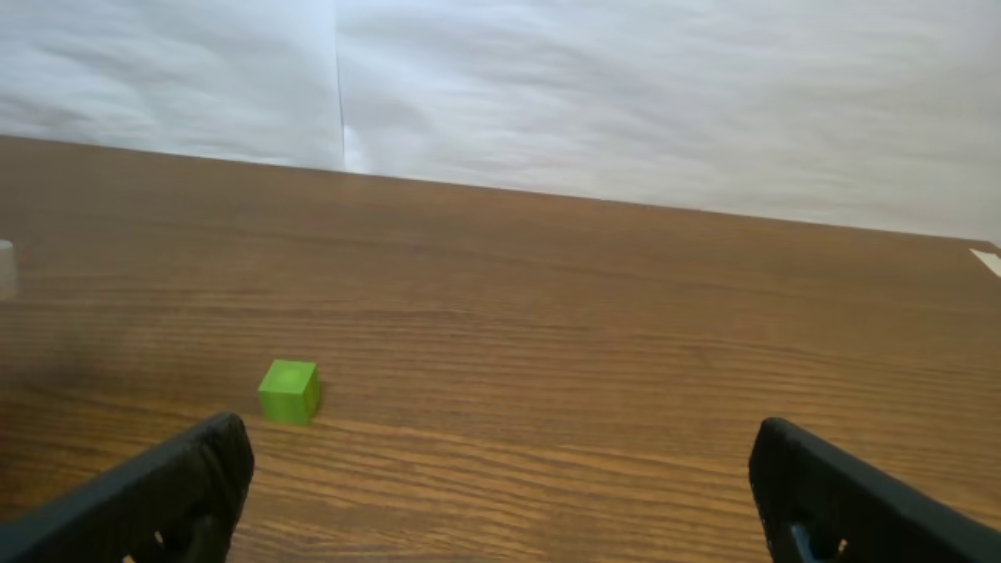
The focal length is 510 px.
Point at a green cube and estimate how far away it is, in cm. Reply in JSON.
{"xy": [290, 385], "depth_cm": 30.3}
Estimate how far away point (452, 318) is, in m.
0.410
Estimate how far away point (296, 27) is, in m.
0.548
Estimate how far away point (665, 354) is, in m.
0.395
